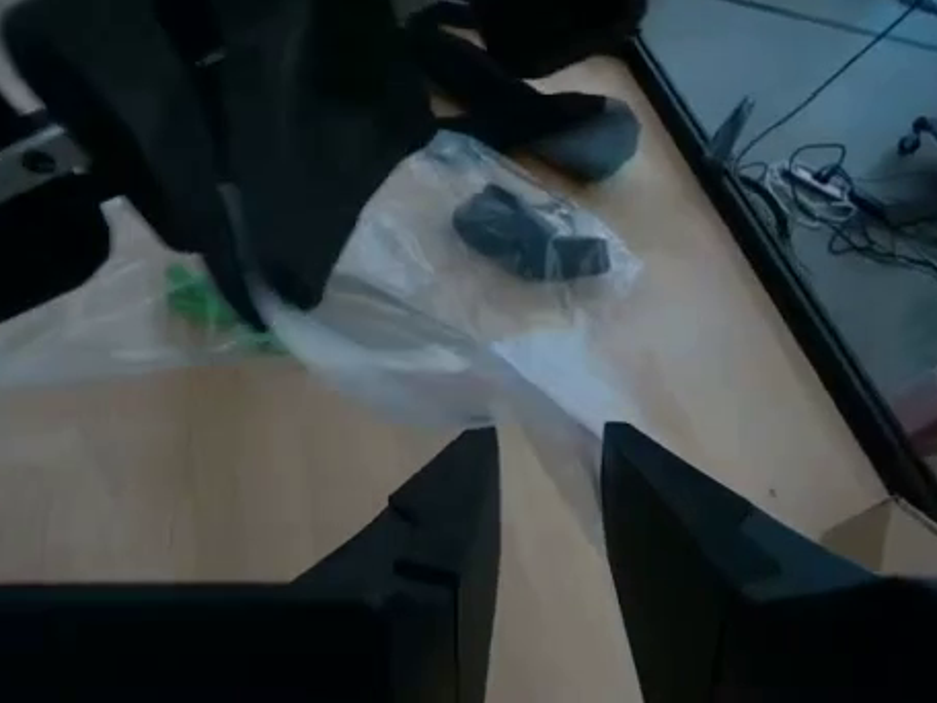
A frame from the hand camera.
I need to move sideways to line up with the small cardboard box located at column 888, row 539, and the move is 7.2 inches right.
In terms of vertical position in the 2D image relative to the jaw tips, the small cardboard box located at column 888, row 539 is further down.
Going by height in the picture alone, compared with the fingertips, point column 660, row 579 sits lower.
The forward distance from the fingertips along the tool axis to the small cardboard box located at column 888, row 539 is 6.4 inches.
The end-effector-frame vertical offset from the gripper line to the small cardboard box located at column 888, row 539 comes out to 5.7 inches down.
